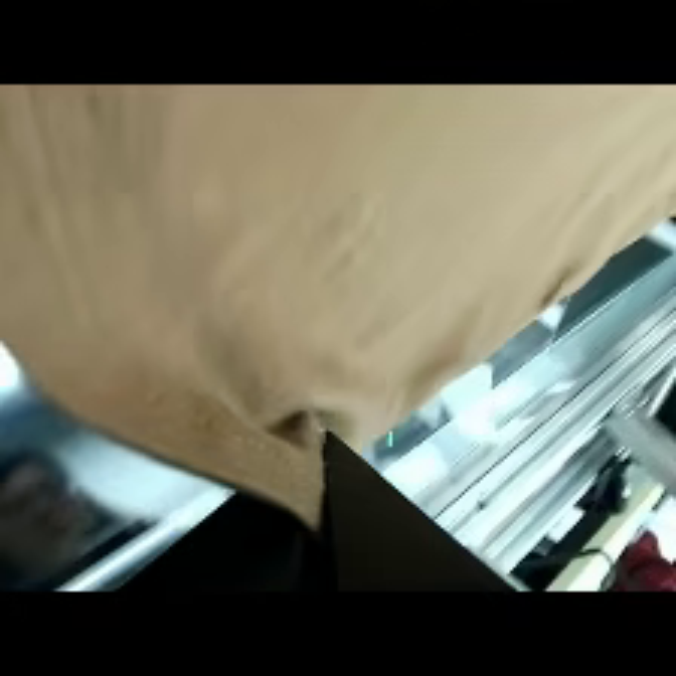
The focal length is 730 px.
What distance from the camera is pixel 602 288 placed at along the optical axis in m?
0.353

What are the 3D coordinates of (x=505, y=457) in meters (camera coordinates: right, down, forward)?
(0.105, 0.059, 0.399)

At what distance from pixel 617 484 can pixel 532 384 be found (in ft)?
0.980

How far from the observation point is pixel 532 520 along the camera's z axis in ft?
1.774

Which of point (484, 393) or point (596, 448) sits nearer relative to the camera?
point (484, 393)

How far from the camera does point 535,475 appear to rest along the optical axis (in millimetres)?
418

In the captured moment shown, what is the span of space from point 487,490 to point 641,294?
141 mm

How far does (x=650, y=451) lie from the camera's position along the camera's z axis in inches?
17.56

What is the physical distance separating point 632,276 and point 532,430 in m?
0.098

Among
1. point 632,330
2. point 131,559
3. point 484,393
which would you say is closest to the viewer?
point 131,559

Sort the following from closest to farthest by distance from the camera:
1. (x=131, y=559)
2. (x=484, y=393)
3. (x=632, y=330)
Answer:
(x=131, y=559), (x=484, y=393), (x=632, y=330)

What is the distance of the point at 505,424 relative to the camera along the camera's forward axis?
0.360 metres

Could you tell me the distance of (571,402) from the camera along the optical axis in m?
0.444

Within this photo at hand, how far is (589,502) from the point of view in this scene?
0.636 metres

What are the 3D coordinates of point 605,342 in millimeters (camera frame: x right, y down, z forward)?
(165, -4, 413)

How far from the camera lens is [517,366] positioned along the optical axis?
32.2 cm

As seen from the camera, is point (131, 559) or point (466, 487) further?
point (466, 487)

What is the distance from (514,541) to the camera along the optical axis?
53.0 centimetres

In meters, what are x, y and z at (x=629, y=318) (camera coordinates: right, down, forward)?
(0.182, -0.018, 0.421)

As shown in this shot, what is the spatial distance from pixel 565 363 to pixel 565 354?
1.1cm

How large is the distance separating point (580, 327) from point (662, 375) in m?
0.239

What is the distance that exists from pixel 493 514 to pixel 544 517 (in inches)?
6.70
